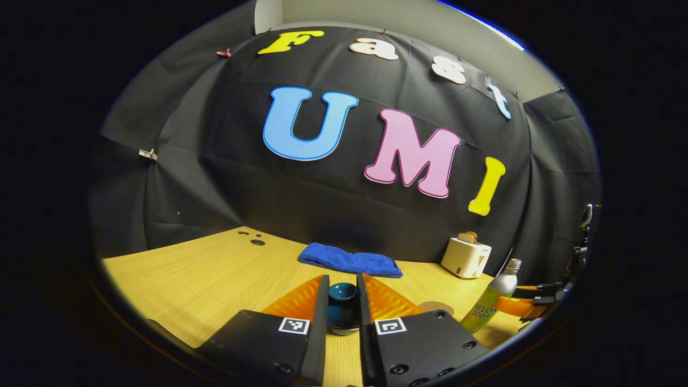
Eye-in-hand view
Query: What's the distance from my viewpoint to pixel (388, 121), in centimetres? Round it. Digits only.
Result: 56
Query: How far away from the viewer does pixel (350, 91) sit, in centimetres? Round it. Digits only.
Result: 55
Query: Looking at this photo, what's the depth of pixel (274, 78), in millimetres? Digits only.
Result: 522
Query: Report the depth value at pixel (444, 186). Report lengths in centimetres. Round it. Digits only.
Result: 59
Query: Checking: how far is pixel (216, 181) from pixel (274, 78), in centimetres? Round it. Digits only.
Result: 55
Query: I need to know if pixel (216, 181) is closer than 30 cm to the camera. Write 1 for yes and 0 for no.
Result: 0
